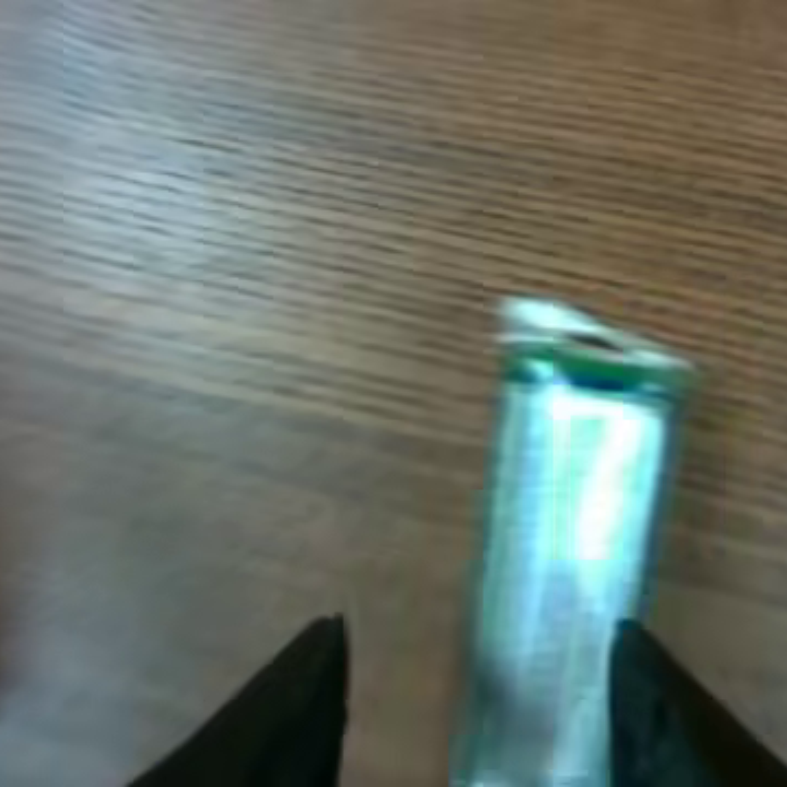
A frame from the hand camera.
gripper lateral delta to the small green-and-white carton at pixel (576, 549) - right: 15 mm
